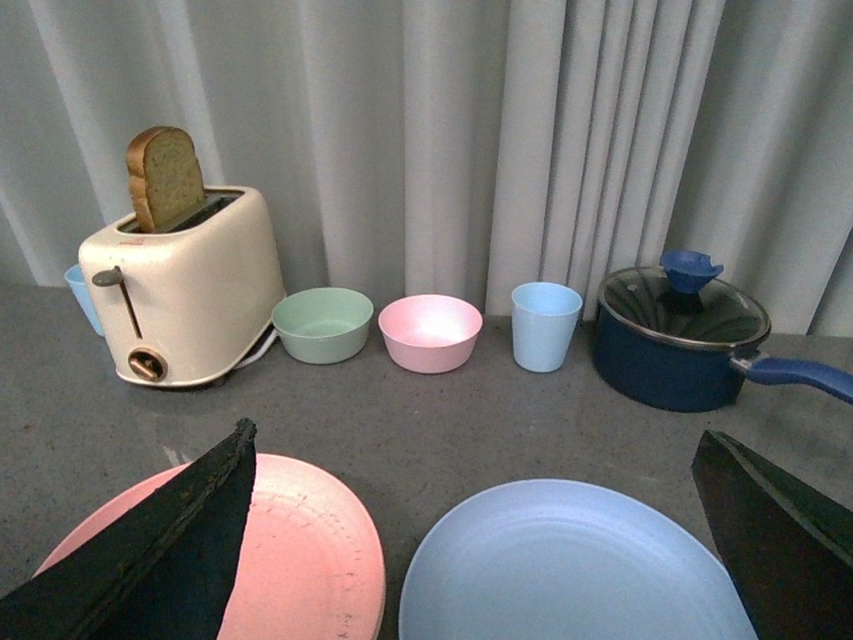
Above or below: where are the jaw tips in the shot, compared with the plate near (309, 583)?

Above.

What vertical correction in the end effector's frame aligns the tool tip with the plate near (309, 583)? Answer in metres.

Down 0.261 m.

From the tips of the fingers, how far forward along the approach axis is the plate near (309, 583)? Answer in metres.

~0.147 m.

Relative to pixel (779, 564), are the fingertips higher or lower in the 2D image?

Higher.

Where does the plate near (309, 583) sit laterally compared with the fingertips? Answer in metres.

Left 0.088 m.

